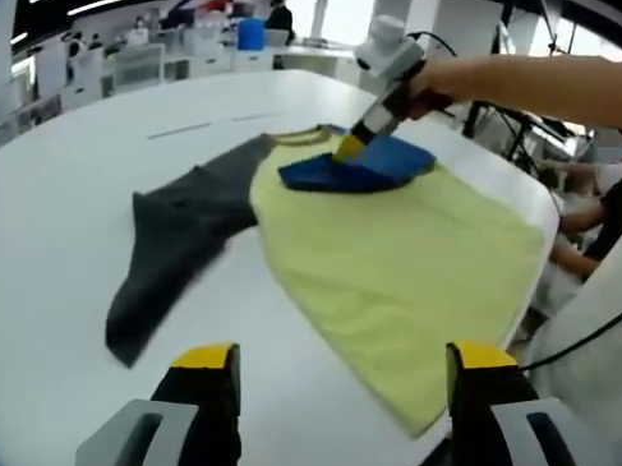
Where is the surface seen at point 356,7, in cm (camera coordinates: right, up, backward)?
(72.4, 434.9, -381.4)

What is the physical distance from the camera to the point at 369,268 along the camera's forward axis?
9.27 inches

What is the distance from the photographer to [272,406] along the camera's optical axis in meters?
0.142

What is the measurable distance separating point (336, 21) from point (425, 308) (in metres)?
6.020

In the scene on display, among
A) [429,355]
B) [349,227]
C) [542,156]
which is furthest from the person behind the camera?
[542,156]

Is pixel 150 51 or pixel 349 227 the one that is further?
pixel 150 51

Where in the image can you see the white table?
(38,277)

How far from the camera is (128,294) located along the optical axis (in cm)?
17.1

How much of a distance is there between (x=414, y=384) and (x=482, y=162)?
0.533 m

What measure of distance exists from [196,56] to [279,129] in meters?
2.046

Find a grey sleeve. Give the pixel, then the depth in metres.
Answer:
(173,238), 0.226 metres

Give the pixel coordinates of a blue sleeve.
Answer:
(363, 166)

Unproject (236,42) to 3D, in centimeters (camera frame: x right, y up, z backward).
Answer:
(-78.7, 185.1, -211.9)

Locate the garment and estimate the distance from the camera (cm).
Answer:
[396, 263], 24.3 cm

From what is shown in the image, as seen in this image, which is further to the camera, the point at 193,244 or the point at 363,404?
the point at 193,244

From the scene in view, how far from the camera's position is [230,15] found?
3.695 meters

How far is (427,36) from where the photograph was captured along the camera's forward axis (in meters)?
3.198

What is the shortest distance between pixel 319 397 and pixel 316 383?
10mm

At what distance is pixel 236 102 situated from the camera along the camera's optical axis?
0.602m

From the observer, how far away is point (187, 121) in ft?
1.602

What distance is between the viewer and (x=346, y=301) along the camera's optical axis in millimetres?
206
